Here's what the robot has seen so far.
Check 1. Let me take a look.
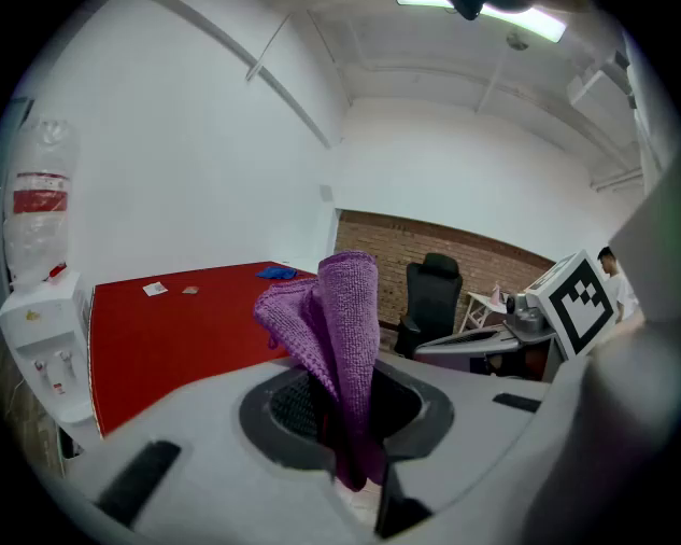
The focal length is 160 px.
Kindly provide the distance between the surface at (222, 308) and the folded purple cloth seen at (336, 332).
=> 61.0 cm
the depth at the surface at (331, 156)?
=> 185.6 cm
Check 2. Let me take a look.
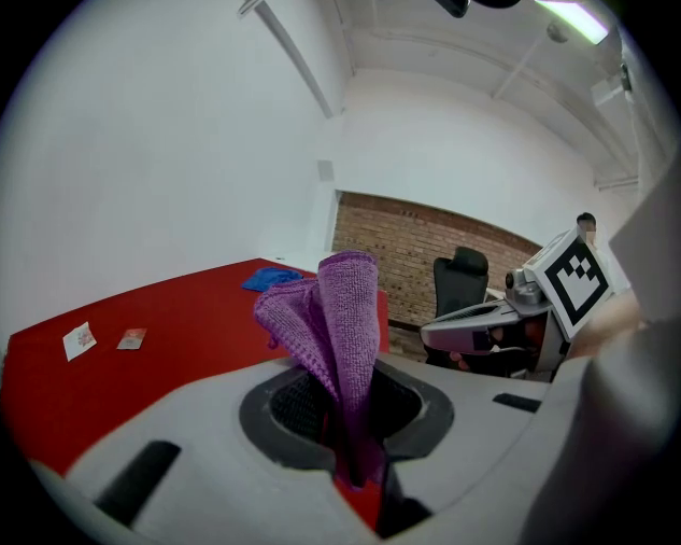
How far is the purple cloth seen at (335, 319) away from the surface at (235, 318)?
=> 43.1 cm
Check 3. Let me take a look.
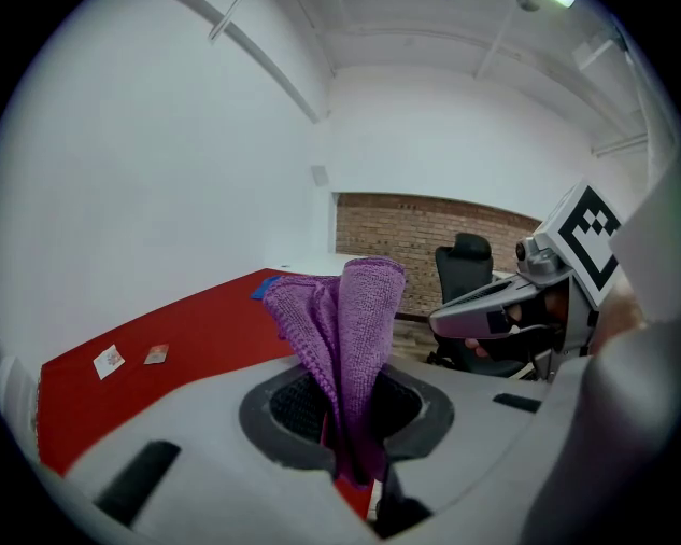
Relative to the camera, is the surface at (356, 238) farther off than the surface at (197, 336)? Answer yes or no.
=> yes
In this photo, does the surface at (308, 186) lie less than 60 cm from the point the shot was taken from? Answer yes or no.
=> no
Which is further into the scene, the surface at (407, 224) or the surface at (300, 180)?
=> the surface at (407, 224)
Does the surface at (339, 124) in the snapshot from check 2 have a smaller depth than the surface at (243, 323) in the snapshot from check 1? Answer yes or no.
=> no
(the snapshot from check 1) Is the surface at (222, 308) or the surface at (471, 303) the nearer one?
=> the surface at (222, 308)
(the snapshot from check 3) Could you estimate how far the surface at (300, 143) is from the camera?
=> 117.9 cm
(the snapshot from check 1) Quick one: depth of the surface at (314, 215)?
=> 187.6 cm
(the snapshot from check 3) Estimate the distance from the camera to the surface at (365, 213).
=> 179.9 cm
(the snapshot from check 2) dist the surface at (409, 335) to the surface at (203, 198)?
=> 218.7 cm
